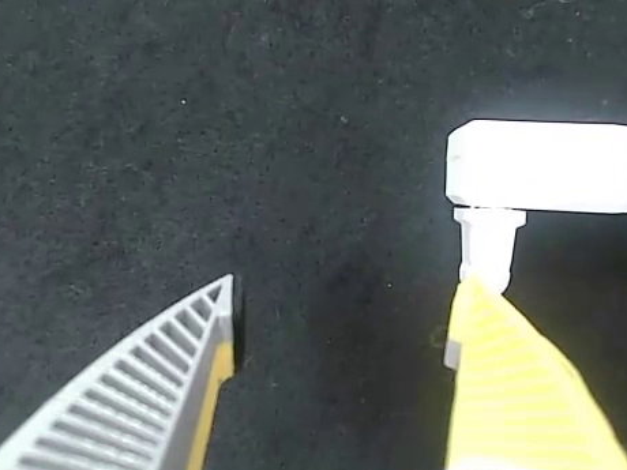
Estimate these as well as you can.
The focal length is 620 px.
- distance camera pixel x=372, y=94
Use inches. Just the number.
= 6.9
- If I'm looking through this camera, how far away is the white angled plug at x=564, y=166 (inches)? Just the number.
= 5.9
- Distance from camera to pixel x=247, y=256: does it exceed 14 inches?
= no
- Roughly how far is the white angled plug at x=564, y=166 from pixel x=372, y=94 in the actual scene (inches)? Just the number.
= 2.2
